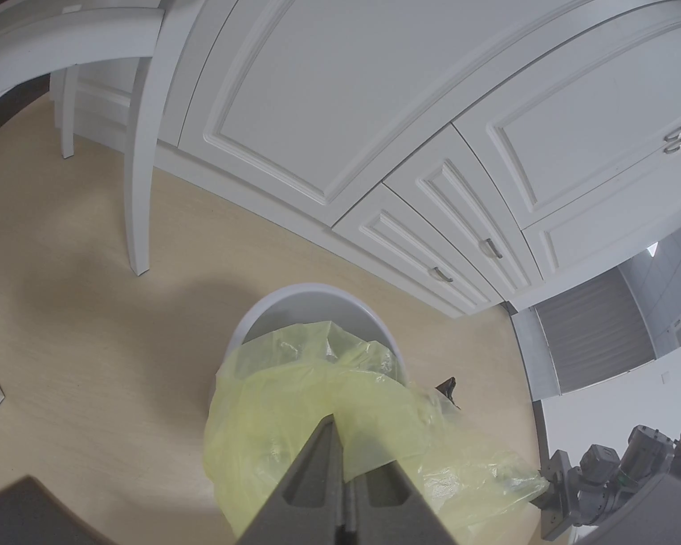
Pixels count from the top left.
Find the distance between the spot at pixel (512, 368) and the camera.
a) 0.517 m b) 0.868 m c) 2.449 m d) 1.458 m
d
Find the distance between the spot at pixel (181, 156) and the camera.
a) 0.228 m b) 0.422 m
b
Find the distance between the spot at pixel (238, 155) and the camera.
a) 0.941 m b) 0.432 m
b
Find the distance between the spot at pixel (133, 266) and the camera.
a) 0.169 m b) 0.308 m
b
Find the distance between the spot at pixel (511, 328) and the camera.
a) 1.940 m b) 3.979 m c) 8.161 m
a
